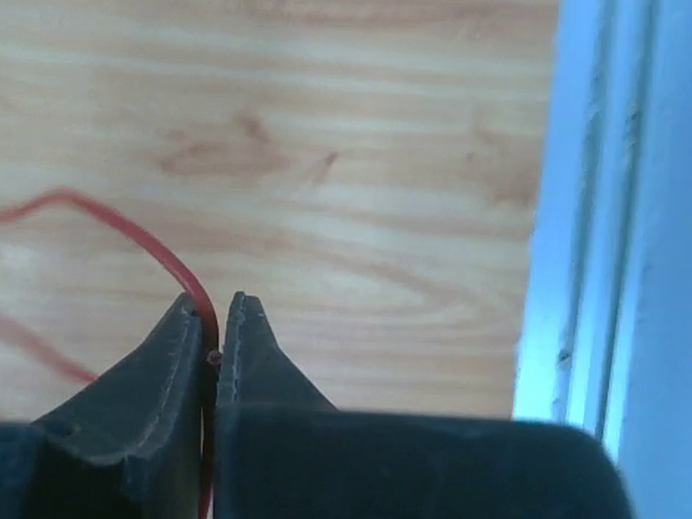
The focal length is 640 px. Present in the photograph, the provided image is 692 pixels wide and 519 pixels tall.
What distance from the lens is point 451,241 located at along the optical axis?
1.056ft

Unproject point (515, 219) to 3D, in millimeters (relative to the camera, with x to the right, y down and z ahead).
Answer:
(80, -20, 327)

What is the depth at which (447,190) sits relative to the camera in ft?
1.05

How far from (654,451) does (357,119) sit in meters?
0.23

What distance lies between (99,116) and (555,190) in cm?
23.7

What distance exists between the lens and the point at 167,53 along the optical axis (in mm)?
291

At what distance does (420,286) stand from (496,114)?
9.1 centimetres

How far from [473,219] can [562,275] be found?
0.07 meters

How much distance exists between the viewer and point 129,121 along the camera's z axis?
290 mm

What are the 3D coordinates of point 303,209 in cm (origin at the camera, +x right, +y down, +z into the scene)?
(-2.1, -2.4, 30.8)

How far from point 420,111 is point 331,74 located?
4.6cm

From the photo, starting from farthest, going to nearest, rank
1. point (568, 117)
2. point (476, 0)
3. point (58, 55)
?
point (568, 117) > point (476, 0) > point (58, 55)

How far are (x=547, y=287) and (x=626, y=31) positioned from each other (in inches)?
5.60

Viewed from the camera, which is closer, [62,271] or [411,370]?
[62,271]

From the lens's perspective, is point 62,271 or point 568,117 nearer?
point 62,271

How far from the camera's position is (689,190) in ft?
1.11

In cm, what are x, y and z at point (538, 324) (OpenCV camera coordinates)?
(9.7, 3.3, 35.1)

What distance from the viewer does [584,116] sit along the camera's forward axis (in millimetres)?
357

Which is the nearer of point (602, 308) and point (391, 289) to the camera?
point (391, 289)

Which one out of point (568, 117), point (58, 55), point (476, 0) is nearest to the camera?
point (58, 55)

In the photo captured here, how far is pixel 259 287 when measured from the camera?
12.10 inches

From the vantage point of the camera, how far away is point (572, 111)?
13.96 inches

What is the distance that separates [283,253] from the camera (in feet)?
1.01
